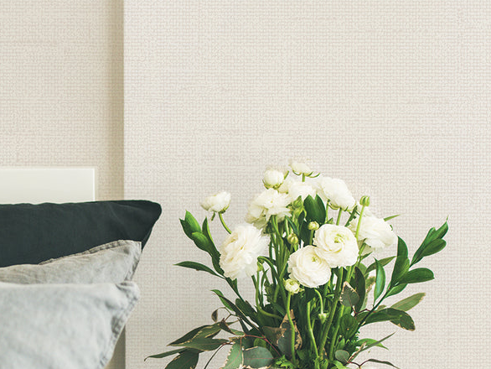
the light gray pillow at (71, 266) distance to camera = 1.090 m.
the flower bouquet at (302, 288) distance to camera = 1.208 m.
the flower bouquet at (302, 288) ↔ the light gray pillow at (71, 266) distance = 0.310 m.
